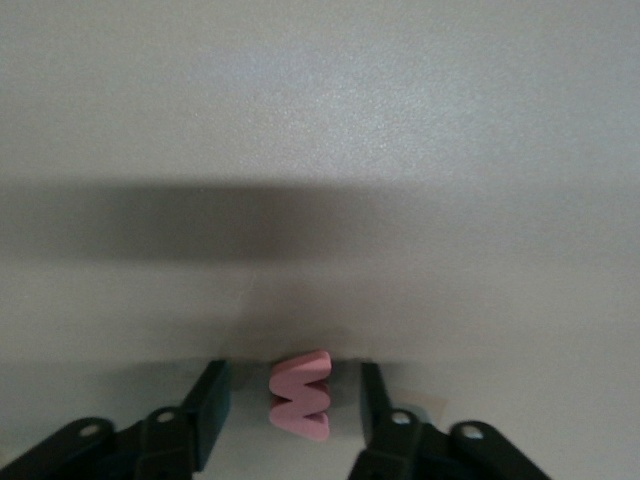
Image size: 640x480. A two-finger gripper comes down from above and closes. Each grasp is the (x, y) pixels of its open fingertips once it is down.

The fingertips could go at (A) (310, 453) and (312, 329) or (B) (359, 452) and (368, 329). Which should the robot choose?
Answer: A

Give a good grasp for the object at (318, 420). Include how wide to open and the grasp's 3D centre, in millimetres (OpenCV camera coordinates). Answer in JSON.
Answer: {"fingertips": [[242, 393], [355, 393]], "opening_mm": 46, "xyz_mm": [-10, 62, 158]}

